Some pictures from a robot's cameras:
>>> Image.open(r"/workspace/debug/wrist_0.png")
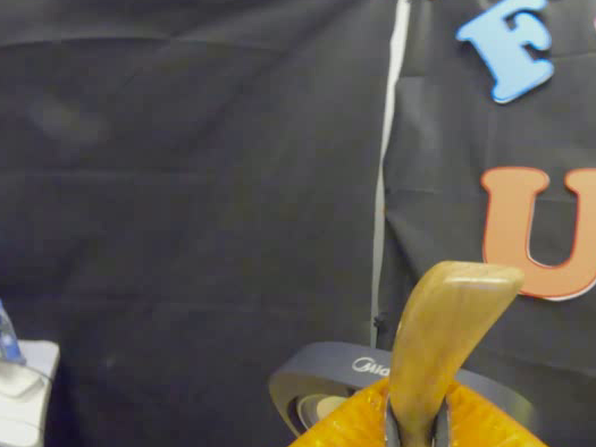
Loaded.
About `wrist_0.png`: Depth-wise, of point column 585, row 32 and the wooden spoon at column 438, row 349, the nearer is the wooden spoon at column 438, row 349.
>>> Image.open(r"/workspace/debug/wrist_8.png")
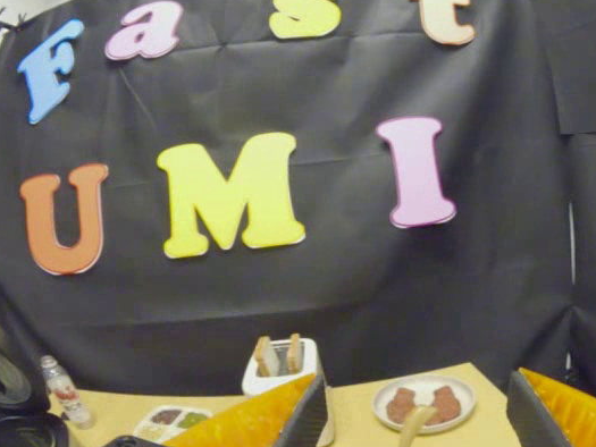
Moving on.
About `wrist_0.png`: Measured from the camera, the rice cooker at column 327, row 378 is 224 mm away.
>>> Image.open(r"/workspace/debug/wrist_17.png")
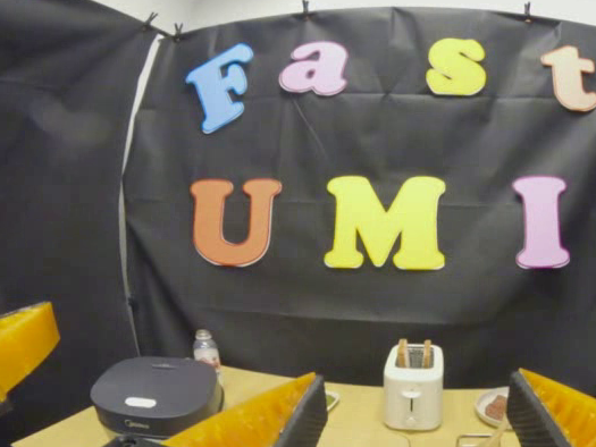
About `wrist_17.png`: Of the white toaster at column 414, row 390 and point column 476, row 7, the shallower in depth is the white toaster at column 414, row 390.
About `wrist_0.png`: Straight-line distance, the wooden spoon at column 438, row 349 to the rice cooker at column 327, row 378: 153 mm.
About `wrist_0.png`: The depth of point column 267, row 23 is 1146 mm.
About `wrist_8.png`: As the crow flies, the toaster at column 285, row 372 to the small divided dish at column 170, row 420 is 329 mm.
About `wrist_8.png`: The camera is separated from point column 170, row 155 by 908 mm.
